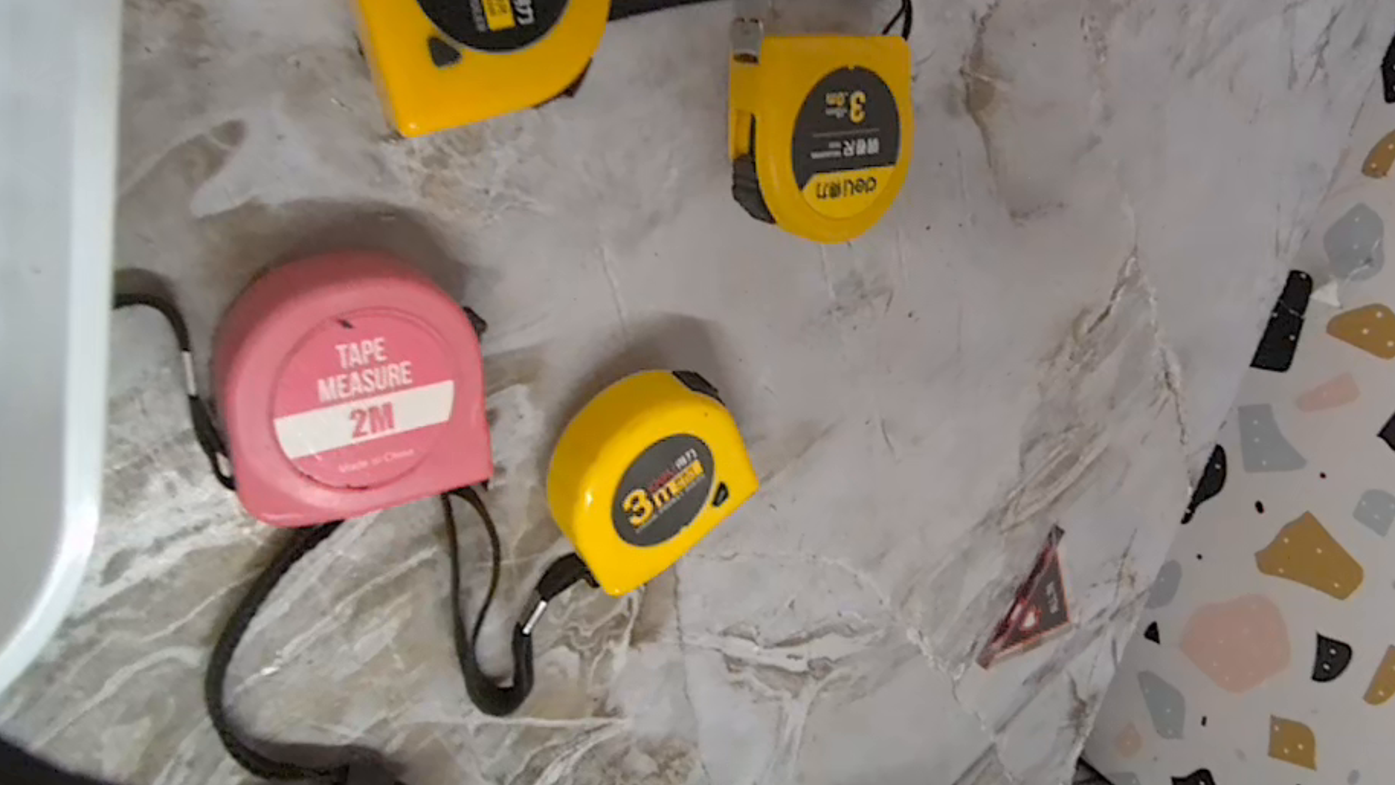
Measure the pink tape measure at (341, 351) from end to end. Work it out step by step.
Real span ~ 5.9 cm
Endpoints: (320, 255), (377, 508)
Span in pixels = sqrt((377 - 320)**2 + (508 - 255)**2) = 259 px
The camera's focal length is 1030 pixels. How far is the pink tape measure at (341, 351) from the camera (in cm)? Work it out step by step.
Depth = focal length * real span / span in pixels = 1030 * 5.9 / 259 = 23.5 cm
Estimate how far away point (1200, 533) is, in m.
0.622
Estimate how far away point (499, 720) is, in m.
0.327
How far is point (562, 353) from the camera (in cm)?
29.0
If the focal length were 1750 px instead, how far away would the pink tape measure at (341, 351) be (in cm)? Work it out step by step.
Depth = focal length * real span / span in pixels = 1750 * 5.9 / 259 = 39.9 cm
